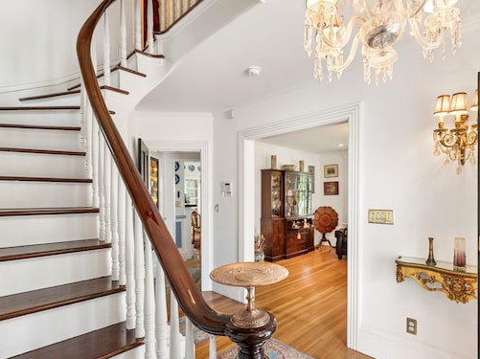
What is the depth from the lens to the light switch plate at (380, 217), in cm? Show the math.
Edges: (367, 216), (394, 217)
Real span parallel to the image plane ≈ 21.7 cm
Apparent span = √((394 - 367)² + (217 - 216)²) = 27 px
Focal length ≈ 250 px
Distance from the camera = focal length × real span / apparent span = 250 × 21.7 / 27 = 200.9 cm
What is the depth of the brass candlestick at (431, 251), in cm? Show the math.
Edges: (431, 237), (431, 266)
Real span parallel to the image plane ≈ 20.5 cm
Apparent span = 266 - 237 = 29 px
Distance from the camera = focal length × real span / apparent span = 250 × 20.5 / 29 = 176.7 cm
